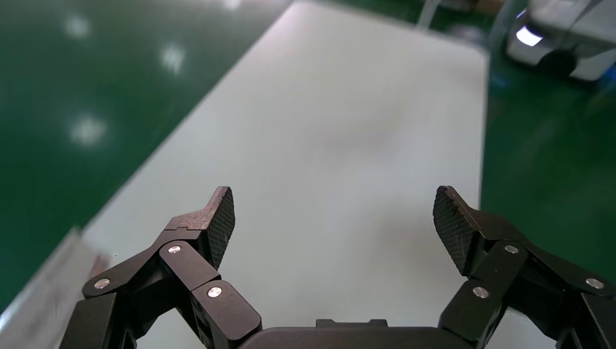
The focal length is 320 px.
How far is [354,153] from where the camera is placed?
611mm

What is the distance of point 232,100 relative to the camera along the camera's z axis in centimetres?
63.2

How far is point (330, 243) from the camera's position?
509 mm

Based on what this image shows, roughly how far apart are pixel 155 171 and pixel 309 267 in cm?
29.7

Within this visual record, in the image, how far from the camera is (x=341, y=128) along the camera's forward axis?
0.64 meters

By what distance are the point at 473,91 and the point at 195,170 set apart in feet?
2.20

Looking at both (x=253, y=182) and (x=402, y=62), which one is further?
(x=402, y=62)

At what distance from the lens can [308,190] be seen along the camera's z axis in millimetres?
550

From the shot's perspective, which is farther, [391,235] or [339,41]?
[339,41]

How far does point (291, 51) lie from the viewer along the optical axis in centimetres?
74.0

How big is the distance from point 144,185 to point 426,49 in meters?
0.76

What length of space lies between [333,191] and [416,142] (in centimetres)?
22.4

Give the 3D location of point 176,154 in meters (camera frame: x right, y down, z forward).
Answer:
(-0.229, -0.041, 0.547)

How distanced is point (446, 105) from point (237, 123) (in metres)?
0.47

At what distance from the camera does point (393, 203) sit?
566 millimetres

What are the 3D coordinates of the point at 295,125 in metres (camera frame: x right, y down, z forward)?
(-0.027, -0.104, 0.623)

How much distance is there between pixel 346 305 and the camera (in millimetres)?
466

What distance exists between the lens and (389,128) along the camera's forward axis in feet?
2.17

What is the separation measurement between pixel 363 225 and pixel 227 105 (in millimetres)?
348

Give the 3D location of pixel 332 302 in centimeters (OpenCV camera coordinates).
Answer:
(3.5, 18.2, 46.5)

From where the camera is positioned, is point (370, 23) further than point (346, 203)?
Yes
